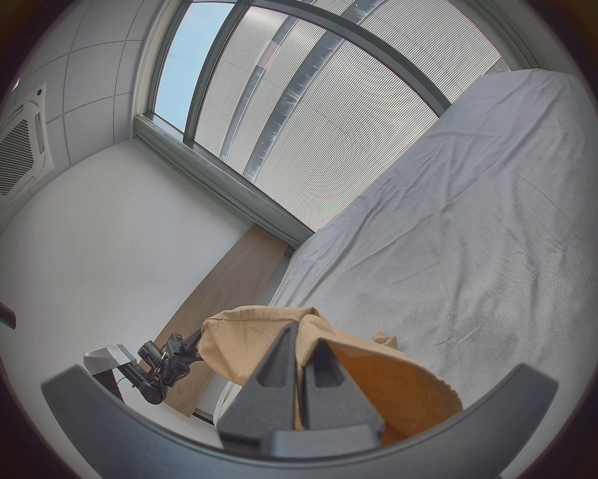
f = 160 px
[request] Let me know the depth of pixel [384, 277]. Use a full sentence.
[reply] Pixel [384, 277] sits 37.8 centimeters from the camera.
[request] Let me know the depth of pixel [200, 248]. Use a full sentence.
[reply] Pixel [200, 248] sits 116.0 centimeters from the camera.
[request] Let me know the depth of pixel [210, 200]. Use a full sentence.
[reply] Pixel [210, 200] sits 147.5 centimeters from the camera.
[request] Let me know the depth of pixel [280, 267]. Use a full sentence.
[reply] Pixel [280, 267] sits 139.7 centimeters from the camera.
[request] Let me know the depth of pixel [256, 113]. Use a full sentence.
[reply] Pixel [256, 113] sits 104.5 centimeters from the camera.
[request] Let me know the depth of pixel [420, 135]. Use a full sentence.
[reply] Pixel [420, 135] sits 78.4 centimeters from the camera.
